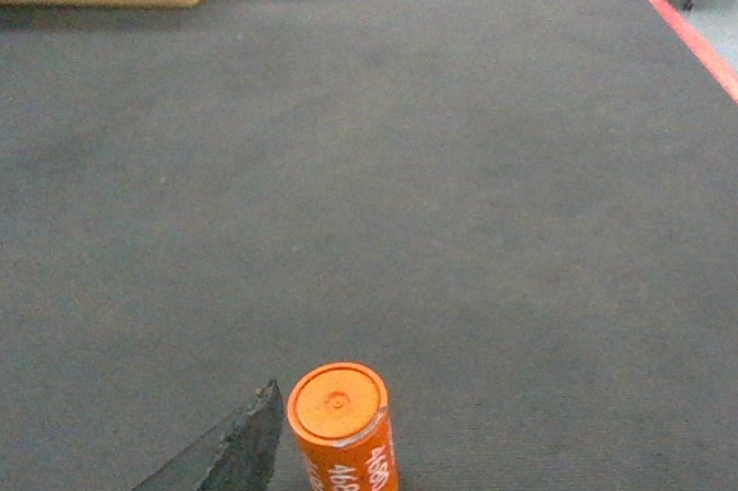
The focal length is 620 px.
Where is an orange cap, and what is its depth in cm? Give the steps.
Position in the image: (339, 404)
Endpoints: (304, 459), (389, 431)
Size in pixels = √((389 − 304)² + (459 − 431)²) = 89 px
True size ≈ 3.8 cm
Distance = focal length × true size / size in pixels = 620 × 3.8 / 89 = 26.5 cm
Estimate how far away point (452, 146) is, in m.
0.639
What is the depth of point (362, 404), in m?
0.275
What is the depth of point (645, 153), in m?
0.632
